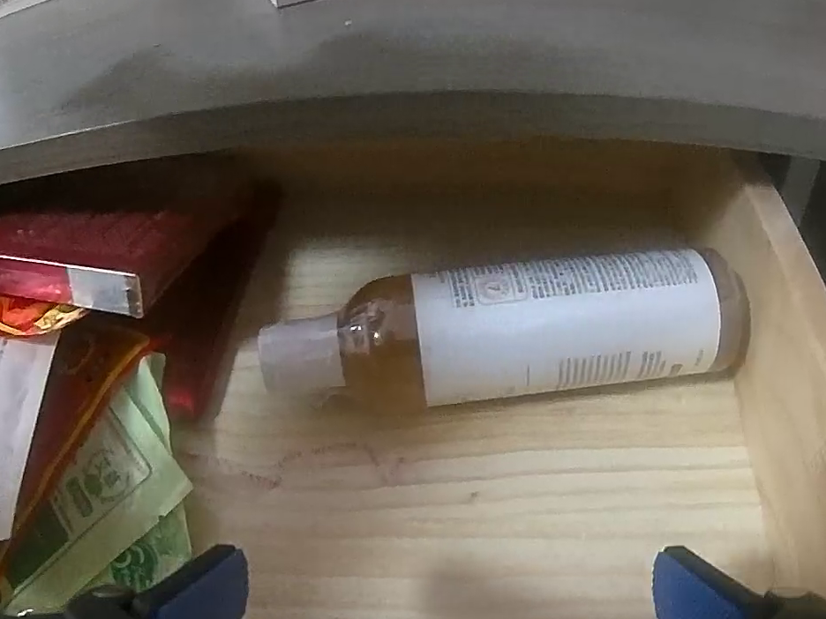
**Estimate the bottle @ (414, 343)'s real width, not how big it looks in the image.
[1] 46 mm
[2] 99 mm**
1

**Estimate the white label @ (610, 319)'s real width, not how big it looks in the image.
[1] 81 mm
[2] 46 mm
[3] 145 mm**
2

**At what distance from the camera does the wooden drawer @ (458, 557) appear?
[1] 118 mm
[2] 212 mm
[3] 378 mm**
2

**Using depth, how far is the wooden drawer @ (458, 557) from the bottle @ (414, 343)?
[1] 145 mm
[2] 72 mm**
2

